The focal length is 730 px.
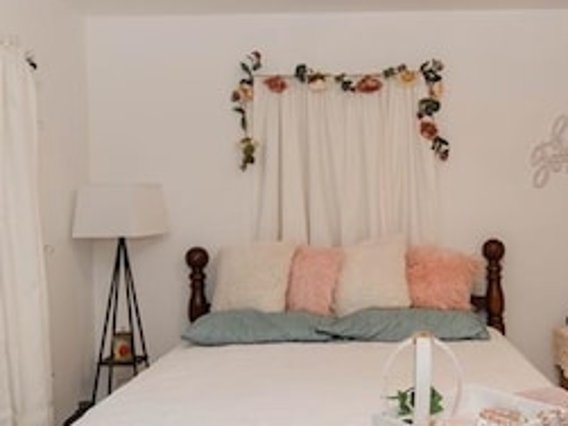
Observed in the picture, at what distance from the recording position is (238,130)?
158 inches

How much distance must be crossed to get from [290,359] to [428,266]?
0.98 metres

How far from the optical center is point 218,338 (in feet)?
11.2

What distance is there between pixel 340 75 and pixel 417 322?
141cm

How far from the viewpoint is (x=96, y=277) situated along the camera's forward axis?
408 centimetres

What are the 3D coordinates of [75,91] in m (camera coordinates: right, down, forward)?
(-1.06, -0.63, 3.94)

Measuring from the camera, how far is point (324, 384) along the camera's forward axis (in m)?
2.57

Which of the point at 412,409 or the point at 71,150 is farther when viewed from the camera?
the point at 71,150

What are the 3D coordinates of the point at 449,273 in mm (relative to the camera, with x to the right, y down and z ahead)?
(835, 301, 3601)

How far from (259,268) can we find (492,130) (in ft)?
4.78

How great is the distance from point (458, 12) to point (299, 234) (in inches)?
57.8

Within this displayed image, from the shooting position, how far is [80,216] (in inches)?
143

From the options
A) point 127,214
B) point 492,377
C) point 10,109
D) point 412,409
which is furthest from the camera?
point 127,214

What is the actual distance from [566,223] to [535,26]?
108cm

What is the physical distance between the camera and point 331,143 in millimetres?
3904

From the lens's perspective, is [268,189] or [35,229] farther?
[268,189]

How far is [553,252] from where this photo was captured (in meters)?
3.84

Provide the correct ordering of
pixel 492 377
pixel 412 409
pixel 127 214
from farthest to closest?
pixel 127 214
pixel 492 377
pixel 412 409

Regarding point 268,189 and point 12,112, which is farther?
point 268,189

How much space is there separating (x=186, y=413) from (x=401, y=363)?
0.94 meters

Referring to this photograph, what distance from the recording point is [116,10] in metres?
3.95

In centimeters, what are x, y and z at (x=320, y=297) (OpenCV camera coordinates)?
(19, 42, 360)

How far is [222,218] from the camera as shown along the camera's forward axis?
13.2 feet
